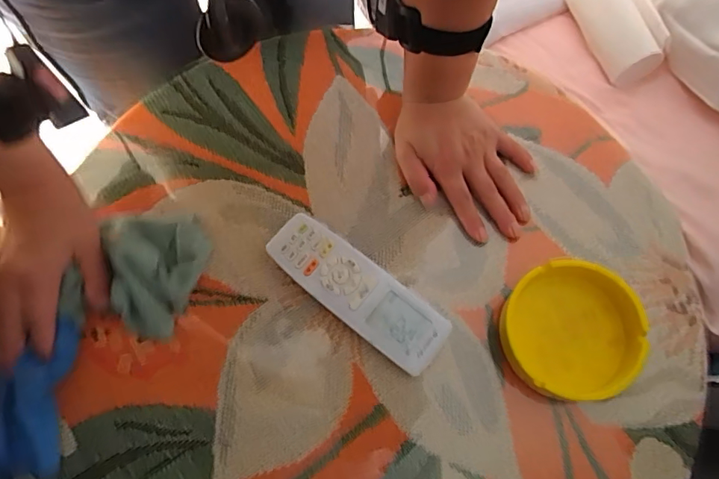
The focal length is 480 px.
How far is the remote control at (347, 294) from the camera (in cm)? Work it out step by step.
Edge pixels: (279, 229), (437, 355)
Physical size parallel to the image plane ≈ 16.3 cm
Size in the image = √((437 - 279)² + (355 - 229)²) = 202 px
Distance = focal length × physical size / size in the image = 480 × 16.3 / 202 = 38.7 cm
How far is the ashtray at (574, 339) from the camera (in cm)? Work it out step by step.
Edge pixels: (498, 327), (649, 327)
Physical size parallel to the image plane ≈ 11.8 cm
Size in the image = 649 - 498 = 151 px
Distance = focal length × physical size / size in the image = 480 × 11.8 / 151 = 37.5 cm
